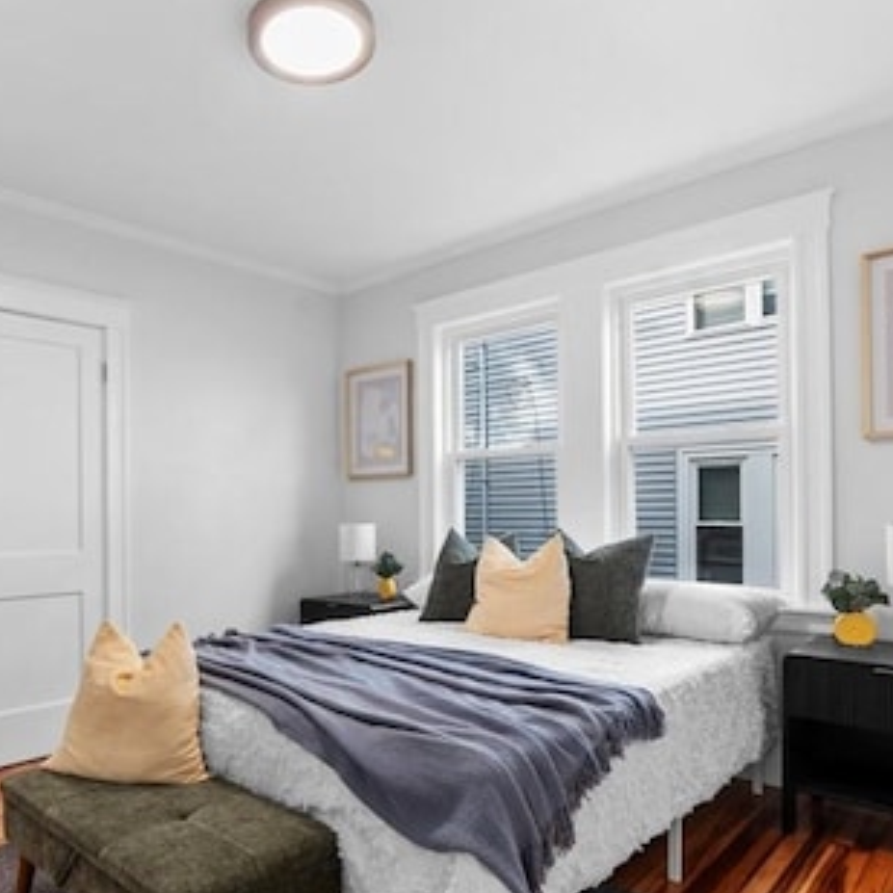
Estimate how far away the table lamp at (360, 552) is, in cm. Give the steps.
Opposite edges: (356, 522), (358, 590)
Physical size ≈ 37.9 cm
Size in pixels = √((358 − 356)² + (590 − 522)²) = 68 px
Focal length ≈ 770 px
Depth = focal length × physical size / size in pixels = 770 × 37.9 / 68 = 429.2 cm
